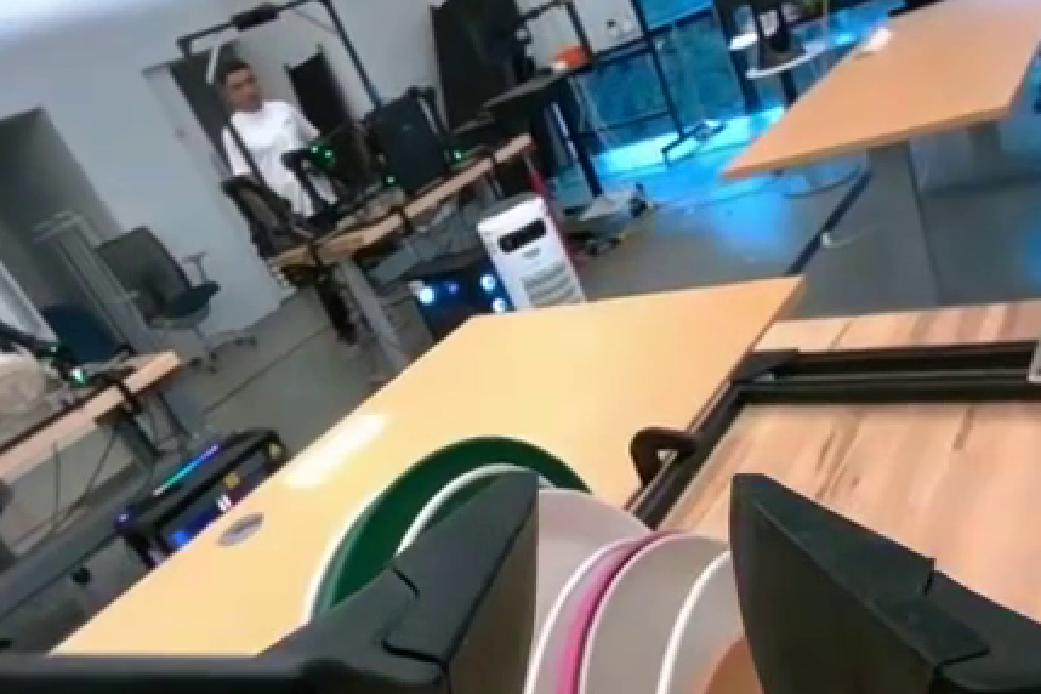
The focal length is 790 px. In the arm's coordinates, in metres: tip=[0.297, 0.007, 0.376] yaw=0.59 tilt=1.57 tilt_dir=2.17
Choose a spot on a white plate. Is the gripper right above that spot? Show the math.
White plate: pixel (646, 595)
Where the gripper would land: below the picture
Error right in the picture ~ -0.034 m
Error up in the picture ~ 0.249 m
Picture right, in the arm's axes = (cos(yaw), sin(yaw)) = (cos(0.59), sin(0.59)) = (0.831, 0.556)
Picture up, in the arm's axes = (-sin(yaw), cos(yaw)) = (-0.556, 0.831)
Move = error right * picture right + error up * picture up = -0.034 * (0.831, 0.556) + 0.249 * (-0.556, 0.831) = (-0.167, 0.188) m
Target = tip + move = (0.297, 0.007) + (-0.167, 0.188) = (0.130, 0.195) m
Distance to move = sqrt((-0.167)**2 + 0.188**2) = 0.251 m
Lined up (within 0.02 m)? 0.251 >= 0.02, so no
